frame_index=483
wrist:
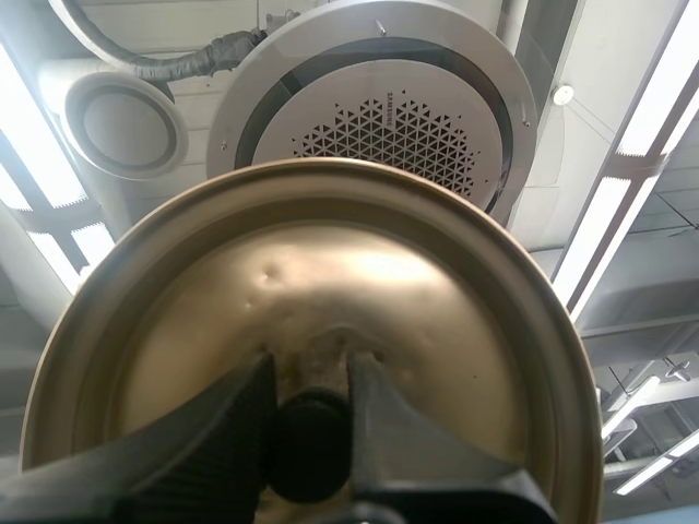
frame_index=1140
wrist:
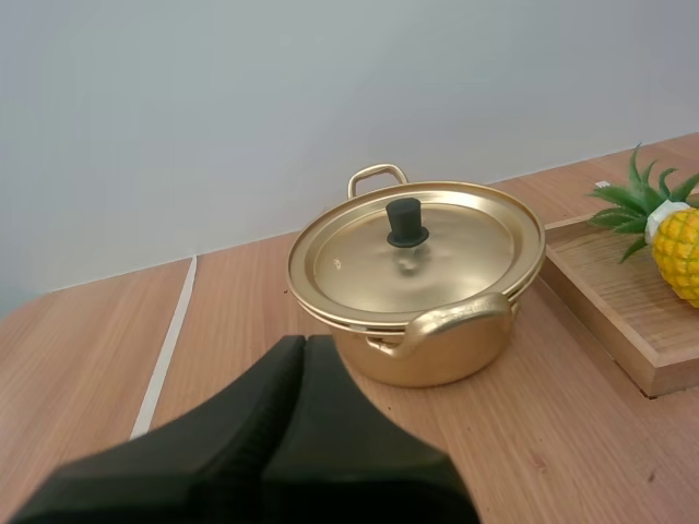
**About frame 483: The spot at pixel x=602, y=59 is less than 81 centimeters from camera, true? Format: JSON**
{"answer": false}

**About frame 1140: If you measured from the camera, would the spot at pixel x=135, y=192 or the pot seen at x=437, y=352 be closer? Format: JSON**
{"answer": "pot seen at x=437, y=352"}

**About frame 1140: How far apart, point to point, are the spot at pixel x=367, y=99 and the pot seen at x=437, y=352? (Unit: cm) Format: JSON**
{"answer_cm": 29}

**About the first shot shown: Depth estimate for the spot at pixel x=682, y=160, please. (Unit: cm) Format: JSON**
{"answer_cm": 218}

